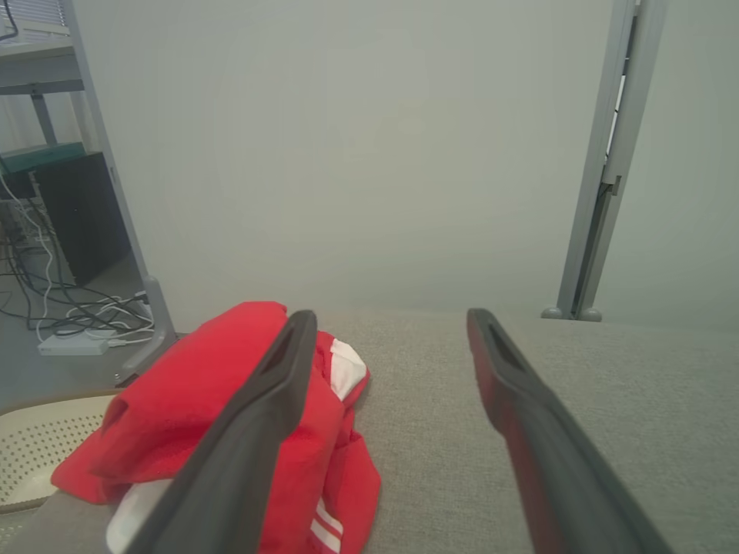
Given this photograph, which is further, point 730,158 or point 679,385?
point 730,158

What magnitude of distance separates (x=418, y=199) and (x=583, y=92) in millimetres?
326

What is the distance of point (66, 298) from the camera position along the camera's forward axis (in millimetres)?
1528

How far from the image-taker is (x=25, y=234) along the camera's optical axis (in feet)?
4.65

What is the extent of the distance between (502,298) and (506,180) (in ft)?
0.79

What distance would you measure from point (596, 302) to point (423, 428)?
59.2 centimetres

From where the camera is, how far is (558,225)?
676 millimetres

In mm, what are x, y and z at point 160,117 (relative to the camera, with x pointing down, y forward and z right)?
(-329, 795, -429)

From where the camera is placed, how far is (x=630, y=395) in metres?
0.33

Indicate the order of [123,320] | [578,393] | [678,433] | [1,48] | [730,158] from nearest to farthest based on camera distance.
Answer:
[678,433] < [578,393] < [730,158] < [1,48] < [123,320]

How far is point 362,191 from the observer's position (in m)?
0.75

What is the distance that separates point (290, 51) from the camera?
2.192ft

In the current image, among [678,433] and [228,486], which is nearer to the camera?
[228,486]

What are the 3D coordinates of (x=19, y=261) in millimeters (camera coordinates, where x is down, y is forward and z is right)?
(-57, 1480, -1320)

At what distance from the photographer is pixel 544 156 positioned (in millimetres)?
632

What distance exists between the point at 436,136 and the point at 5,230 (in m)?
1.60

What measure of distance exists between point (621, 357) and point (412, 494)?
0.906 ft

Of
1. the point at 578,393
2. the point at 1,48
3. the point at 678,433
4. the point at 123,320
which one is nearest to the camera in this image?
the point at 678,433

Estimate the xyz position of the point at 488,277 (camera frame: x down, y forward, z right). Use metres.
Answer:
(0.001, 0.758, 0.240)

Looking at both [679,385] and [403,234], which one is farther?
[403,234]

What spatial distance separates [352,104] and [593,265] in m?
0.54

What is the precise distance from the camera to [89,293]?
5.050 feet

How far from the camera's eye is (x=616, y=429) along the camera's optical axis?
0.960ft
